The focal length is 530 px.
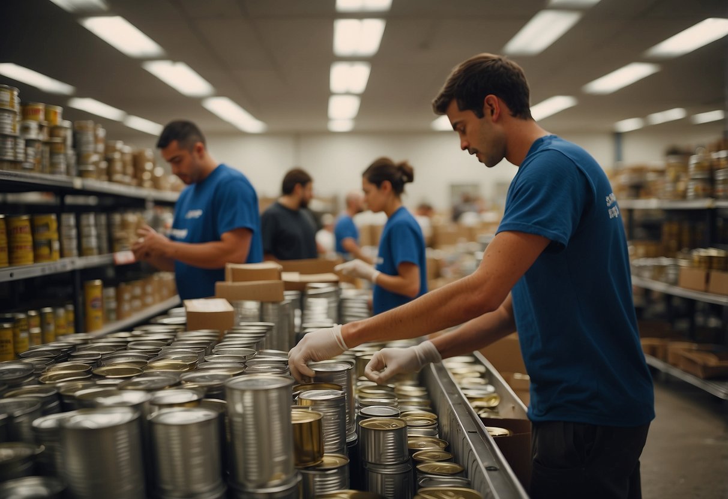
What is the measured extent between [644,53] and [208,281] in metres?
6.05

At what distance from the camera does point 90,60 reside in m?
6.33

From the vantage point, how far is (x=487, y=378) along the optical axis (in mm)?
2158

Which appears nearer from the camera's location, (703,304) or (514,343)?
(514,343)

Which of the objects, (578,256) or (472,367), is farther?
(472,367)

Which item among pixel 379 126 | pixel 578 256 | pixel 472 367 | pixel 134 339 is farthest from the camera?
pixel 379 126

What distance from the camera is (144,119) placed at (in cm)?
1009

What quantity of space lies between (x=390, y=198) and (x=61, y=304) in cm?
208

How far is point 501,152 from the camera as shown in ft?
4.95

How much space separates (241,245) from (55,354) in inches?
56.4

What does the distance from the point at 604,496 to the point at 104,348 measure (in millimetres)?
1397

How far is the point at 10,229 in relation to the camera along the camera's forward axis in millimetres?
2498

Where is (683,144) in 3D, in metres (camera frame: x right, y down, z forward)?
(7.76, -2.55, 12.82)

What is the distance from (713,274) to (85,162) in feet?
16.6

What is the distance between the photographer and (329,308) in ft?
7.77

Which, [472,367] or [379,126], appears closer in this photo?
[472,367]

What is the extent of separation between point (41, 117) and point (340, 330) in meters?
2.31

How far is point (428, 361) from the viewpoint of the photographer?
162 centimetres

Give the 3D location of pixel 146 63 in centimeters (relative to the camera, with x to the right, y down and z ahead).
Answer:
(-268, -229, 650)

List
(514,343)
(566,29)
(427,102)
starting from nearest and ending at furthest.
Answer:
(514,343), (566,29), (427,102)

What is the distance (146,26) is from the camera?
525 centimetres

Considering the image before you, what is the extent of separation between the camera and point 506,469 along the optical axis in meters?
1.01

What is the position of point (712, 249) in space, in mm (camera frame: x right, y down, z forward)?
(3226, 3, 4887)
